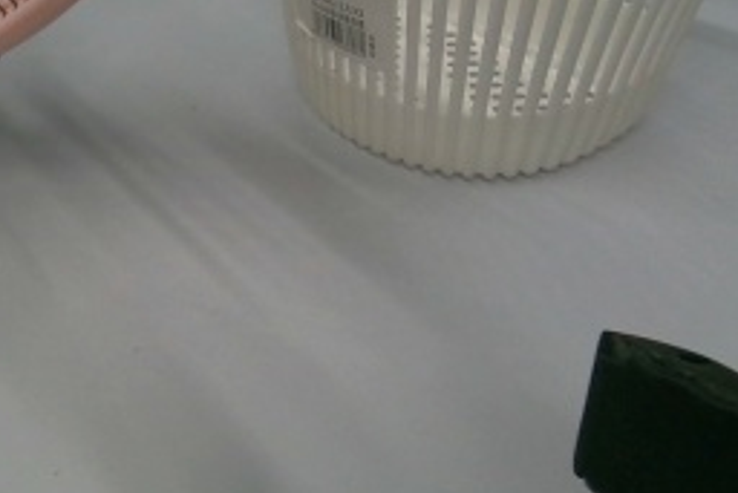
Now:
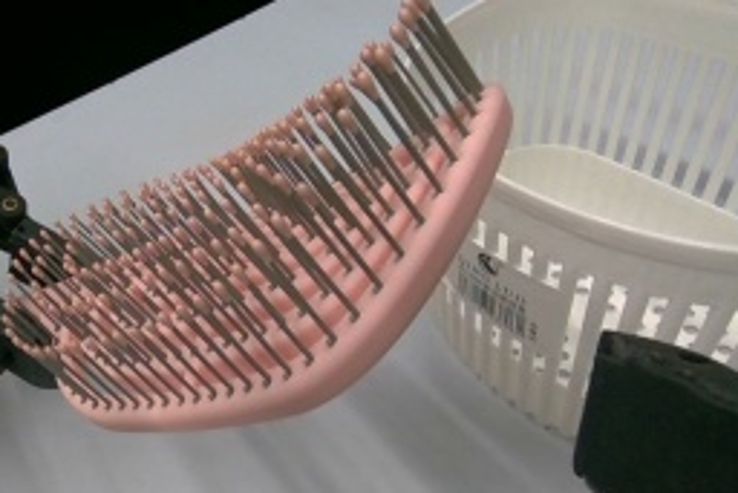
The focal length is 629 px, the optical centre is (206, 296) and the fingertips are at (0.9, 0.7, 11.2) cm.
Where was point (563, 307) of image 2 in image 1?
[391, 2]
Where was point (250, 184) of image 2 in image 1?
out of view
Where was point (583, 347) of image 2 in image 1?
[412, 42]
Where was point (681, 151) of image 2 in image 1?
out of view
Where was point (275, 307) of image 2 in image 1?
out of view
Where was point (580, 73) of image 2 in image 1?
out of view
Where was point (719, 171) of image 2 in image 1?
out of view
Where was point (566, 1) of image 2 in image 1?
out of view
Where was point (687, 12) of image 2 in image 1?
out of view
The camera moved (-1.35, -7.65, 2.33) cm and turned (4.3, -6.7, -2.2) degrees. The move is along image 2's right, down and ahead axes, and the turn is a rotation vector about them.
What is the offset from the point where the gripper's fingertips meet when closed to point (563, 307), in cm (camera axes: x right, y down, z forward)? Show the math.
Match in image 1: (391, 2)
Lens distortion: small
Corrected for the turn = (391, 2) rotated by (-4.3, 6.7, 2.2) degrees = (477, 55)
Shift in y = 55 − 307 = -252 px
Pixels from centre = 55 − 296 = -241 px
Depth = (focal length × move down − pixels from centre × move ahead) / shift = (629 × (-7.65) − (-241) × 2.33) / (-252) = (-4811.85 − (-561.53)) / (-252) = -4250.32 / (-252) = 16.9 cm
Right of the camera = (x − centre x) × depth / focal length = (563 − 206) × 16.9 / 629 = 9.6 cm
Down from the camera = (y − centre y) × depth / focal length = (307 − 296) × 16.9 / 629 = 0.3 cm
From the fingertips = (right, down, depth) − fingertips = (9.6, 0.3, 16.9) − (0.9, 0.7, 11.2) = (8.7, -0.4, 5.7) cm
Between the fingers? no
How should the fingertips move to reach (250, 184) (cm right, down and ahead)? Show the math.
Match in image 1: out of view, so can't triangulate
Estimated depth ≈ 11.6 cm
Right of the camera = (x − centre x) × depth / focal length = (250 − 206) × 11.6 / 629 = 0.8 cm
Down from the camera = (y − centre y) × depth / focal length = (184 − 296) × 11.6 / 629 = -2.1 cm
From the fingertips = (right, down, depth) − fingertips = (0.8, -2.1, 11.6) − (0.9, 0.7, 11.2) = (-0.1, -2.8, 0.4) cm
Between the fingers? no
